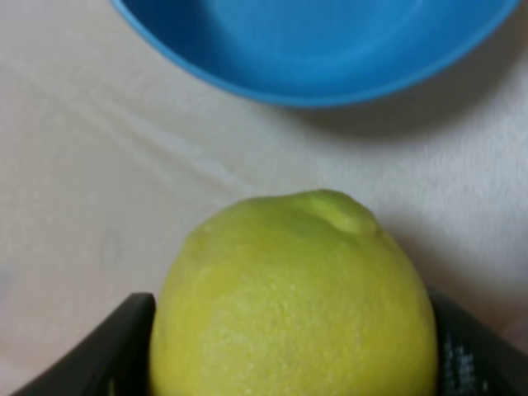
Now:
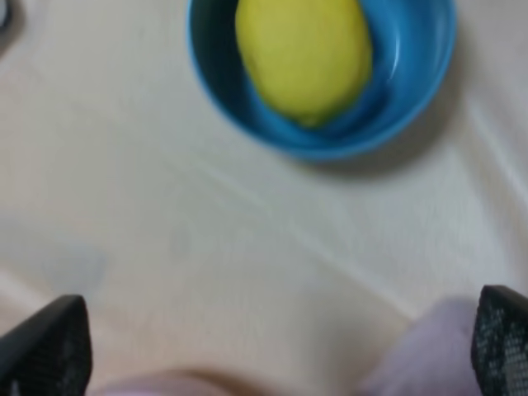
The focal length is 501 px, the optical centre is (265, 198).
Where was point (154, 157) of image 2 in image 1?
[57, 106]
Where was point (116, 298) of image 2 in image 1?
[21, 321]
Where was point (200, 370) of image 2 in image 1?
out of view
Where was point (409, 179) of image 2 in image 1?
[461, 126]
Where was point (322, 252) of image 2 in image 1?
hidden
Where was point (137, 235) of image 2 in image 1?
[42, 228]
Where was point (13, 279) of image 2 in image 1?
out of view
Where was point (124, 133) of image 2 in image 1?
[7, 69]
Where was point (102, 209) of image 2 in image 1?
out of view
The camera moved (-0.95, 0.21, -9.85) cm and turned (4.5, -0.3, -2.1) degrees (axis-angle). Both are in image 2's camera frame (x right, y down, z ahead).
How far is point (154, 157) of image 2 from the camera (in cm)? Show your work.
Same point in image 1: (57, 106)
Lens distortion: small
With the camera's turn undone = (57, 106) rotated by (-4.5, 0.3, 2.1) degrees = (65, 139)
Parallax in x = 65 - 154 = -89 px
Pixels from centre = 65 - 265 = -200 px
Depth = (focal length * move right - pixels from centre * move ahead) / parallax = (501 * (-0.95) - (-200) * (-9.85)) / (-89) = (-475.95 - 1970) / (-89) = -2445.95 / (-89) = 27.5 cm
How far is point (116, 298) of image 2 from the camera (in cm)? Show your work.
Same point in image 1: (21, 321)
Lens distortion: small
With the camera's turn undone = (21, 321) rotated by (-4.5, 0.3, 2.1) degrees = (14, 354)
Parallax in x = 14 - 116 = -102 px
Pixels from centre = 14 - 265 = -251 px
Depth = (focal length * move right - pixels from centre * move ahead) / parallax = (501 * (-0.95) - (-251) * (-9.85)) / (-102) = (-475.95 - 2472.35) / (-102) = -2948.3 / (-102) = 28.9 cm
